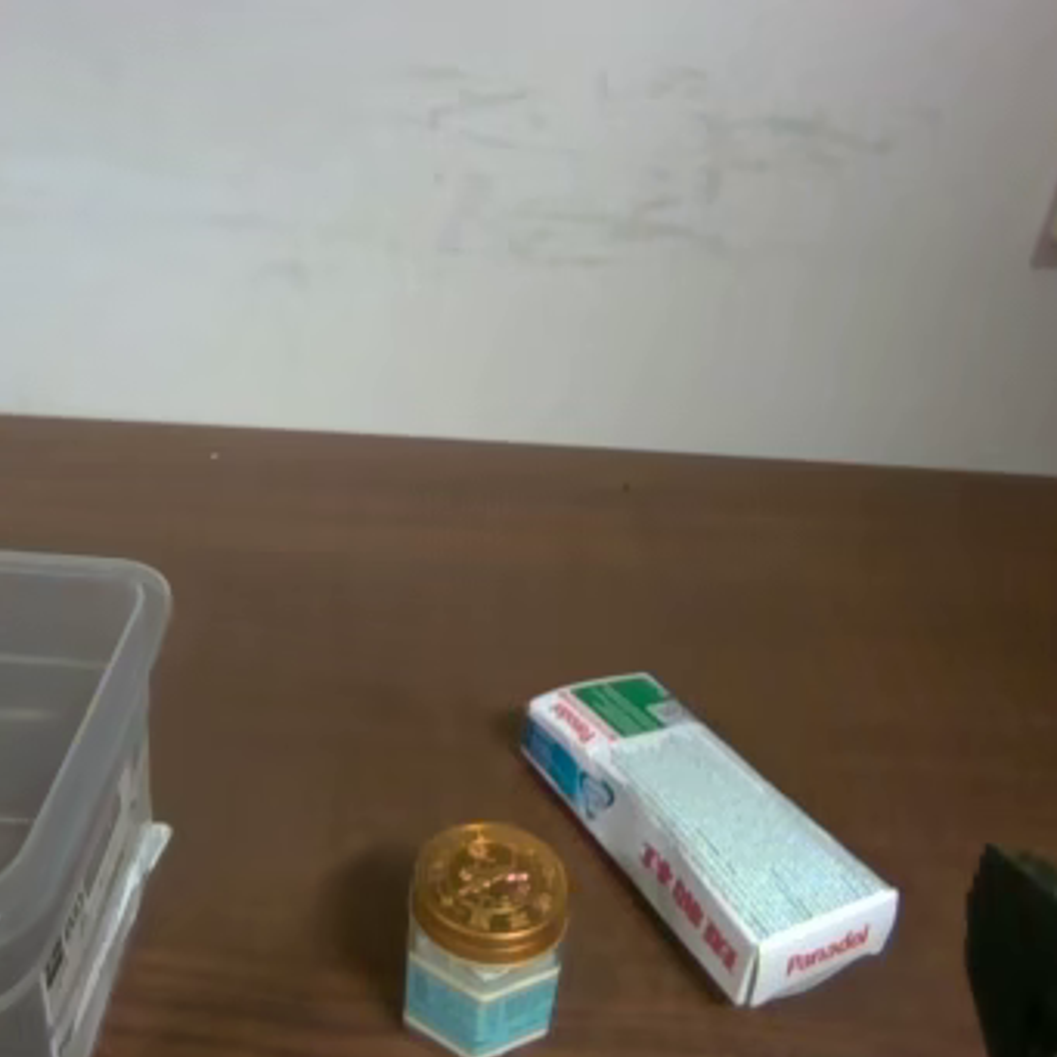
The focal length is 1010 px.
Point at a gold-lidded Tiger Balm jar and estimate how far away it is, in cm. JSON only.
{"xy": [488, 894], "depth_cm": 24.9}
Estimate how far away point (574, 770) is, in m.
0.338
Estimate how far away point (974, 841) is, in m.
0.345
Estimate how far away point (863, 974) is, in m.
0.295
